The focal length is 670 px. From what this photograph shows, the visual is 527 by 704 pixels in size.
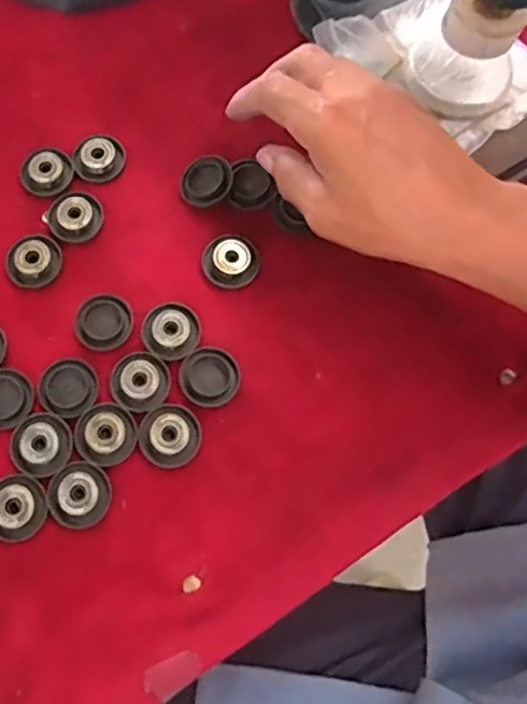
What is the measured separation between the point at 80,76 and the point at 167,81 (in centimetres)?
6.1

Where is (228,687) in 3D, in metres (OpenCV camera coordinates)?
(-0.028, 0.230, 0.488)

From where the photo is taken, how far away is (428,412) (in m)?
0.39

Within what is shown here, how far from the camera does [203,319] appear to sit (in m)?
0.38

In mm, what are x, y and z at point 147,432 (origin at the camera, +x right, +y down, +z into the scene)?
(-64, 42, 361)

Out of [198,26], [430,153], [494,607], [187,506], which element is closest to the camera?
[430,153]

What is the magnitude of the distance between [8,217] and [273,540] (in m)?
0.24

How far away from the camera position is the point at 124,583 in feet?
1.14

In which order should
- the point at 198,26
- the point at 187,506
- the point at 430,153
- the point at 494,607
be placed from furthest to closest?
the point at 494,607, the point at 198,26, the point at 187,506, the point at 430,153

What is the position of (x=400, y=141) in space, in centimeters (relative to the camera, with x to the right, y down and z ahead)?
(6.3, -9.9, 31.3)

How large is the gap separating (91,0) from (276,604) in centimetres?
38.7

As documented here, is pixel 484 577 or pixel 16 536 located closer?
pixel 16 536

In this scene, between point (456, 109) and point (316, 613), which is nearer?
point (456, 109)

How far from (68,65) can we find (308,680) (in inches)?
17.87

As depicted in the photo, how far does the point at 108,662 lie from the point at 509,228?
0.28 meters

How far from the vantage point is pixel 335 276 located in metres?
0.40

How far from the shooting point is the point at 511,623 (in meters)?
0.51

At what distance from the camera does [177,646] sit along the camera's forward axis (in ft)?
1.13

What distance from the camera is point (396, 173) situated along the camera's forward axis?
1.024ft

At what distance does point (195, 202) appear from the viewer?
1.312ft

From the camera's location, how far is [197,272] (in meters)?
0.39

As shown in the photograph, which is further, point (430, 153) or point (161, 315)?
point (161, 315)

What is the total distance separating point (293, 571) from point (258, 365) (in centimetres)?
10.8
